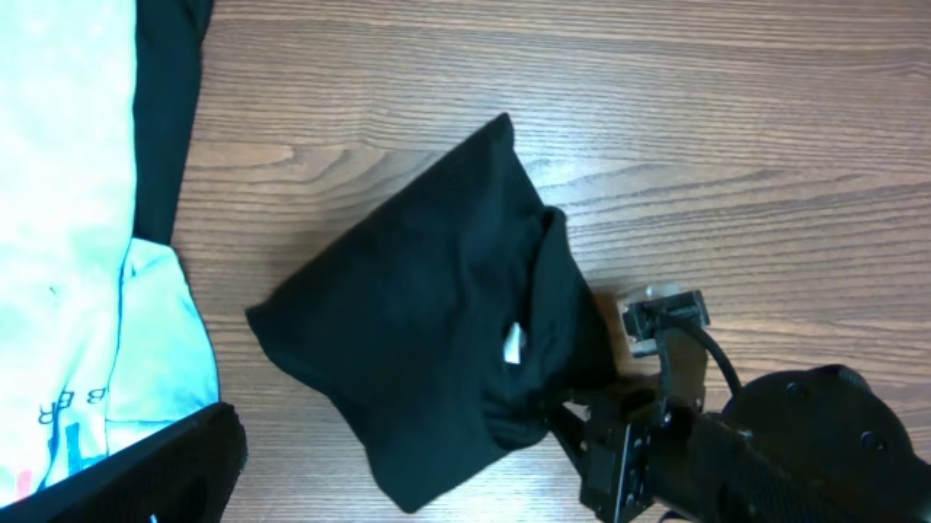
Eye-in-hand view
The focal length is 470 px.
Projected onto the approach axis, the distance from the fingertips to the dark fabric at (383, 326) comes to 19 centimeters.
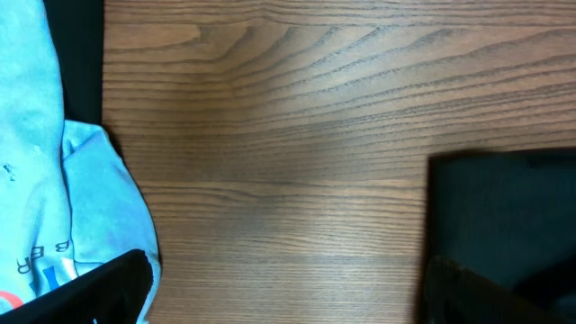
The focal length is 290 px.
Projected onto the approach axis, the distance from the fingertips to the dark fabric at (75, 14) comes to 15 centimeters.
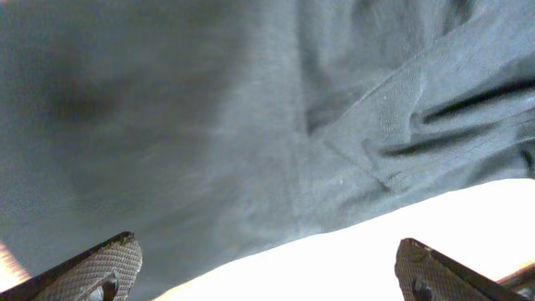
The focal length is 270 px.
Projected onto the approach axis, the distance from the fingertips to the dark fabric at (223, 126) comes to 9 centimeters.
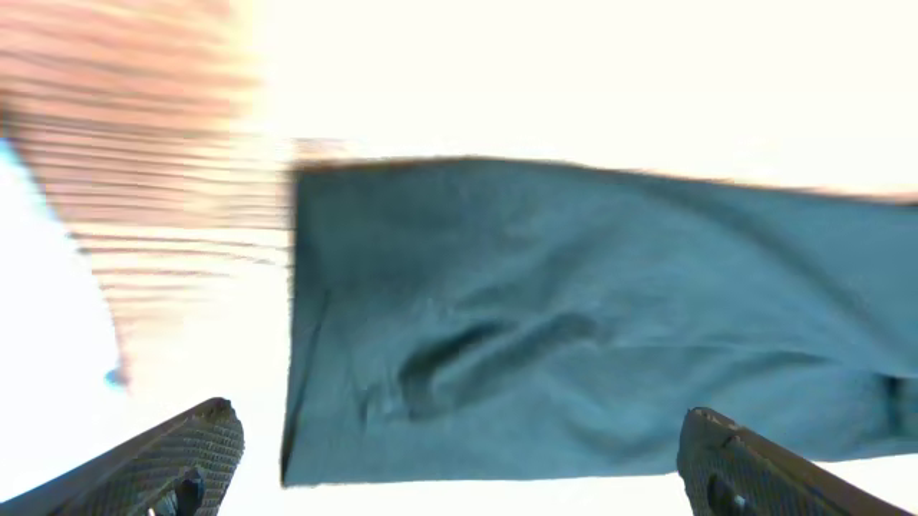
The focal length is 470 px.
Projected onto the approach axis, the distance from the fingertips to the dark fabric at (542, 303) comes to 14 centimeters.
